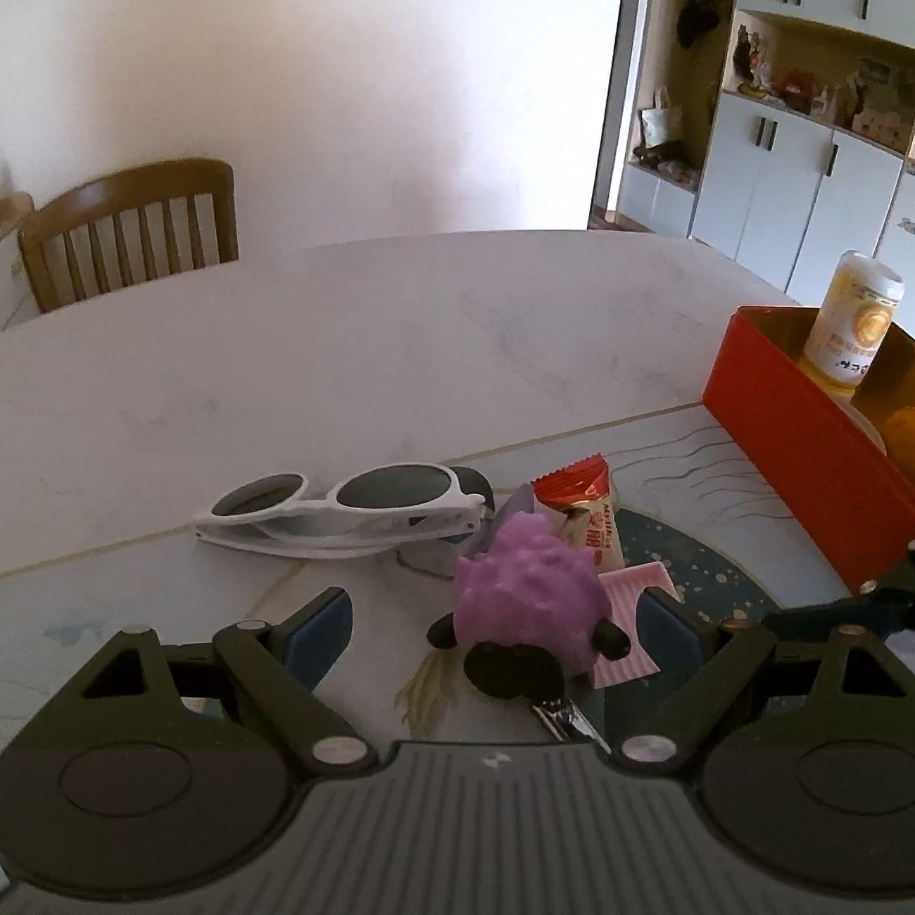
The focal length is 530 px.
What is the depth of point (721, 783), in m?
0.048
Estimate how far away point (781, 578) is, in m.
0.218
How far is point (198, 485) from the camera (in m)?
0.228
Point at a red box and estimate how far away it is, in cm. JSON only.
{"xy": [838, 484], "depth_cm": 21.5}
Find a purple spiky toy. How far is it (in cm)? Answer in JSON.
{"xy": [533, 621], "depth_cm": 14.9}
